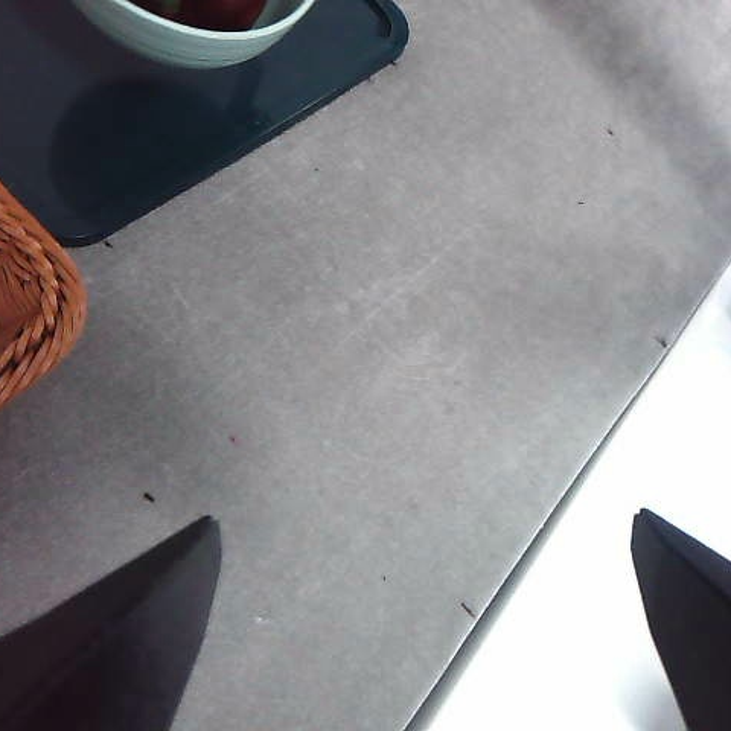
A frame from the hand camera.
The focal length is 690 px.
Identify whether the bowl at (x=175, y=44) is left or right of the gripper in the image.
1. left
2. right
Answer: 1. left
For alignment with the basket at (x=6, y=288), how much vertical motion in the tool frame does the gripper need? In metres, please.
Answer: Up: 0.006 metres
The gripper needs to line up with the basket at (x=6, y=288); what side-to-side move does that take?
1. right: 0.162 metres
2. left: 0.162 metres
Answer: 2. left: 0.162 metres
